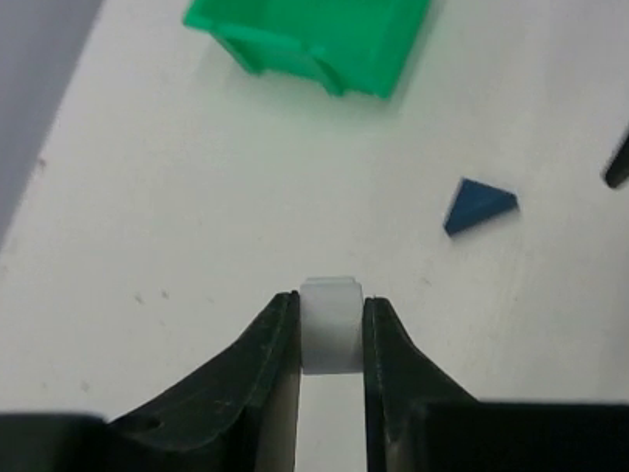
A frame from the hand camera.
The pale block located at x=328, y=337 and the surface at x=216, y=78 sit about 19.3 in from each other.
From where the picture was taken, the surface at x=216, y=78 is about 23.3 in away.
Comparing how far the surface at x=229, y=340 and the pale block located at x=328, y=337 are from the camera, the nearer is the pale block located at x=328, y=337.
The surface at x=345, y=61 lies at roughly 18.5 in from the camera.
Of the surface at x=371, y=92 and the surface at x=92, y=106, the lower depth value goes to the surface at x=371, y=92.
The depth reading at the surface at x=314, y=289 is 5.9 in.
